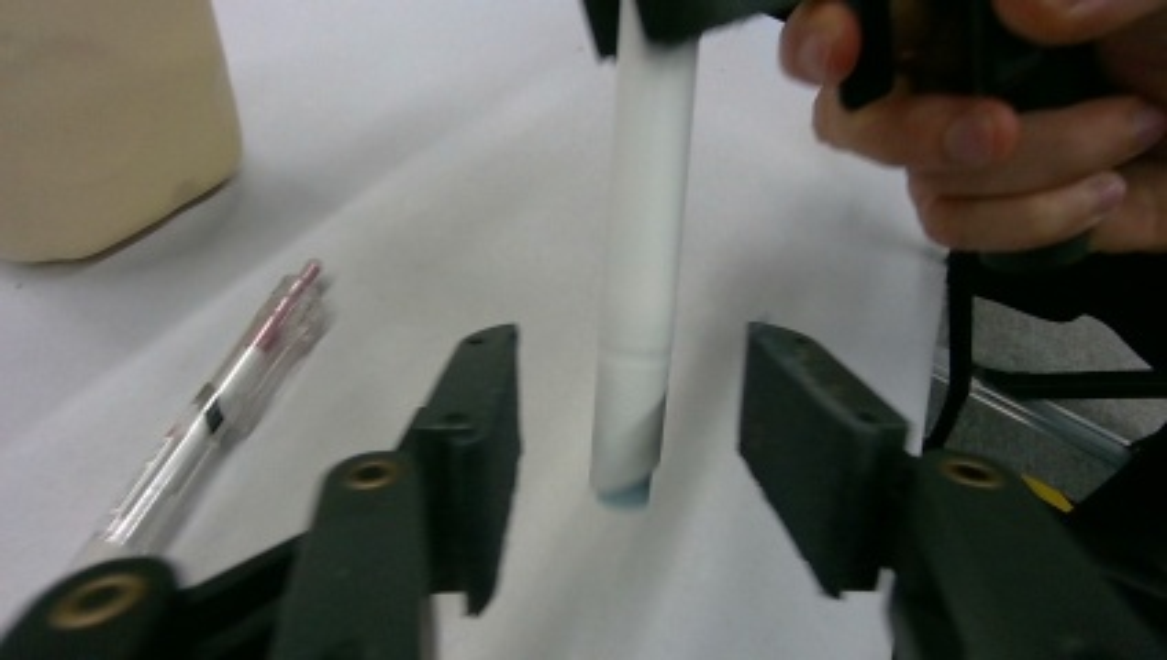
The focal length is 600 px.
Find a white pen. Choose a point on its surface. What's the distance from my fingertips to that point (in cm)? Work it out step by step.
Where the fingertips would meet: pixel (634, 370), depth ≈ 11.4 cm
White pen: pixel (284, 328), depth ≈ 18.1 cm
Forward = object depth − fingertip depth = 18.1 − 11.4 = 6.7 cm
Right of the fingertips ≈ -10.1 cm
Down from the fingertips ≈ -0.8 cm
Straight-line distance = √(forward² + right² + down²) = √(6.7² + (-10.1)² + (-0.8)²) = 12.1 cm
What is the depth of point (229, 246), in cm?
20.2
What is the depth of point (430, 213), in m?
0.233
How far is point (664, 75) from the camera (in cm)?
9.3
